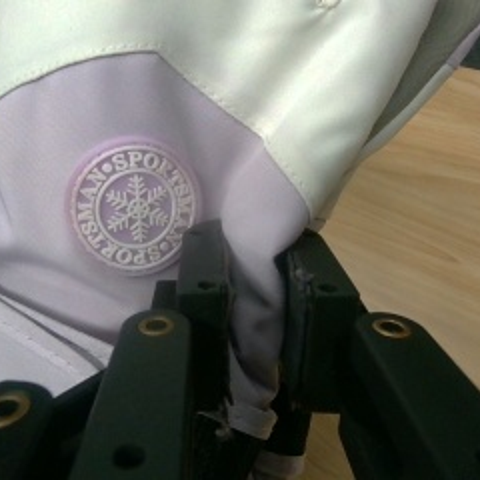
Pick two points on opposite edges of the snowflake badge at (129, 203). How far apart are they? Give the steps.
Physical size ~ 2.4 cm
Edges: (78, 178), (185, 231)
Size in pixels = sqrt((185 - 78)**2 + (231 - 178)**2) = 119 px
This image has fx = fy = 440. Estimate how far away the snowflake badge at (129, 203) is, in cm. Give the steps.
Depth = focal length * physical size / size in pixels = 440 * 2.4 / 119 = 8.9 cm
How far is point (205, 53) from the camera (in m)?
0.08
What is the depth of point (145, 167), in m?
0.09
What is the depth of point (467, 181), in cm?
31.3
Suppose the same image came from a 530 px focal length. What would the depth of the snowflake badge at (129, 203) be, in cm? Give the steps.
Depth = focal length * physical size / size in pixels = 530 * 2.4 / 119 = 10.7 cm
